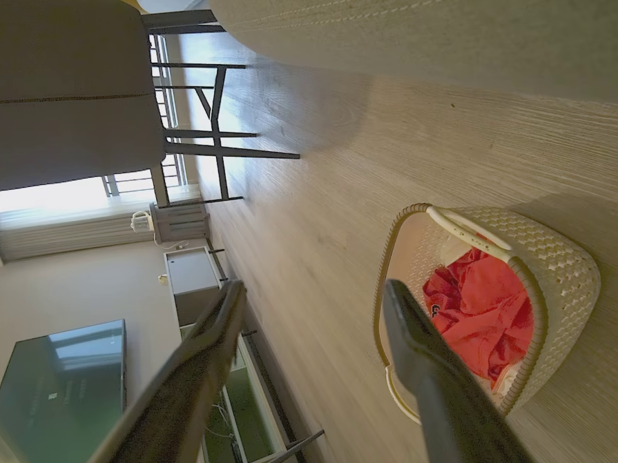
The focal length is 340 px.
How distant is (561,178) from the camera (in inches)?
15.58

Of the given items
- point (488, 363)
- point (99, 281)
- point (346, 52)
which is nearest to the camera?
point (346, 52)

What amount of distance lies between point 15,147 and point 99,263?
2.719m

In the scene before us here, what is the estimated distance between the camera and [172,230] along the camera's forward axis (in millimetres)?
2995

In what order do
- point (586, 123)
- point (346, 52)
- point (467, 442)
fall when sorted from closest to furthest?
point (467, 442) → point (346, 52) → point (586, 123)

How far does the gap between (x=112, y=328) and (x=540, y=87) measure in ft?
9.168

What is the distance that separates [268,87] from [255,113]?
0.236 m

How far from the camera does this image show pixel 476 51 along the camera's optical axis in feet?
0.519

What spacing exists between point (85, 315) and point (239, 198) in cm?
161.7

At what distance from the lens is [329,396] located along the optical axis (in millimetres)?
1284

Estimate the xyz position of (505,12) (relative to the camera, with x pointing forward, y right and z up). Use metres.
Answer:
(0.130, 0.076, 0.085)

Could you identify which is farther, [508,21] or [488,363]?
[488,363]

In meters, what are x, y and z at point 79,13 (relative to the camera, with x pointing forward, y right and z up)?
(0.754, -0.521, 0.495)

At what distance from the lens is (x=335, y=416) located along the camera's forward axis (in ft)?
4.151

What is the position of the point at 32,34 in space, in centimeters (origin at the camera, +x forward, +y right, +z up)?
(70.8, -59.3, 42.3)

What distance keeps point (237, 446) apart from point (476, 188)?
178.3 centimetres

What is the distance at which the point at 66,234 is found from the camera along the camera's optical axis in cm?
310.9

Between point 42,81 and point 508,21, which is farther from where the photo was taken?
point 42,81

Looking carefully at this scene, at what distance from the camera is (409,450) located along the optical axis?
2.675 ft

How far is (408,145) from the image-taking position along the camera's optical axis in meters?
0.636

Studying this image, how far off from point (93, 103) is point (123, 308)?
2240 millimetres

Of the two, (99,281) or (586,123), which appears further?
(99,281)

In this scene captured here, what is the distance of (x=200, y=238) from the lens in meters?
3.160
